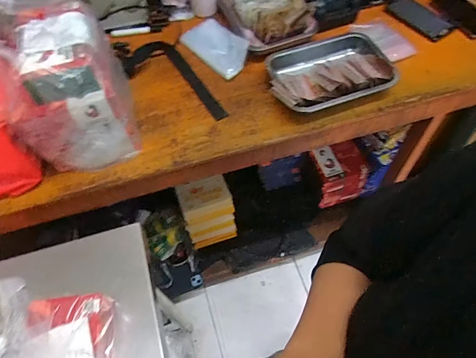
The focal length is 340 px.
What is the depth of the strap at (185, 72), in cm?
80.5
